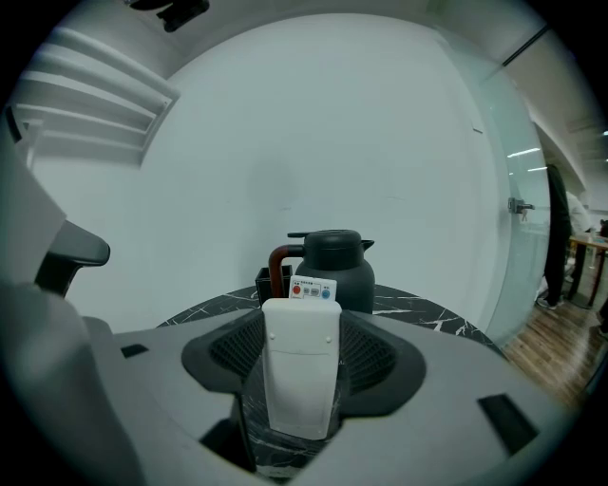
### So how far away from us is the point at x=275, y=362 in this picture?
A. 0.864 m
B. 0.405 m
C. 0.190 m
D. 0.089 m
D. 0.089 m

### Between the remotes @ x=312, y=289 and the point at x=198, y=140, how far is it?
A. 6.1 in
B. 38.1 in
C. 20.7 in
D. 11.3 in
B. 38.1 in

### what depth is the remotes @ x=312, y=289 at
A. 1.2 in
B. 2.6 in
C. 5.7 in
C. 5.7 in

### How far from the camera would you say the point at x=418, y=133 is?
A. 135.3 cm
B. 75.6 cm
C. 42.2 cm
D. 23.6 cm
C. 42.2 cm

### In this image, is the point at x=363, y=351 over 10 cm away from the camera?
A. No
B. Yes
A. No

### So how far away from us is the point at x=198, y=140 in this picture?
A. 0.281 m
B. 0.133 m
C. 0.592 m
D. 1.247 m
C. 0.592 m

